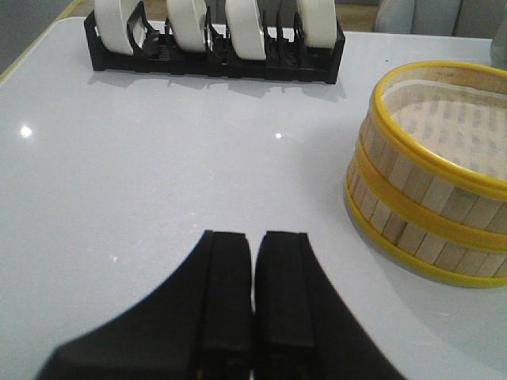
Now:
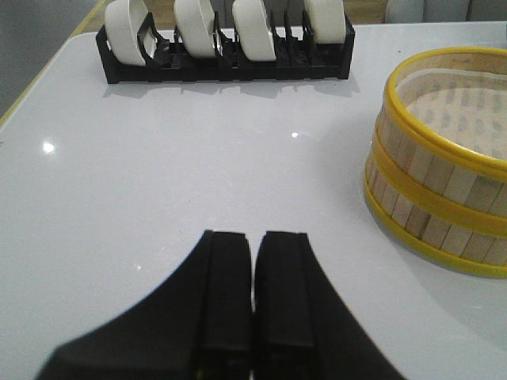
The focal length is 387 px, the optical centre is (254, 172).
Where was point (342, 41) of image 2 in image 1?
[332, 46]
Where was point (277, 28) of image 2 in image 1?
[269, 28]
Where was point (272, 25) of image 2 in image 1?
[263, 25]
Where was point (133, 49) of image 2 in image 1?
[122, 37]
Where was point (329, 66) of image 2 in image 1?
[317, 70]
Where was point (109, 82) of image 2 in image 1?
[95, 69]
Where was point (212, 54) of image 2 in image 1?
[202, 48]
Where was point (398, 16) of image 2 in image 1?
[387, 26]
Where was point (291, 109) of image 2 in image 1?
[278, 110]
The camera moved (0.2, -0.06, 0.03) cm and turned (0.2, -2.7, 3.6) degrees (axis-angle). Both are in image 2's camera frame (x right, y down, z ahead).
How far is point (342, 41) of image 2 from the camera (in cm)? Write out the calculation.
Match in image 1: (332, 46)
Lens distortion: small
Corrected for the turn = (332, 46) rotated by (-0.2, 2.7, -3.6) degrees = (343, 41)
Parallax in x = 343 - 342 = 1 px, too small to triangulate
Depth: about 63.3 cm
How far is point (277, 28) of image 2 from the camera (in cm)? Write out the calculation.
Match in image 1: (269, 28)
Lens distortion: small
Corrected for the turn = (269, 28) rotated by (-0.2, 2.7, -3.6) degrees = (278, 28)
Parallax in x = 278 - 277 = 1 px, too small to triangulate
Depth: about 80.7 cm
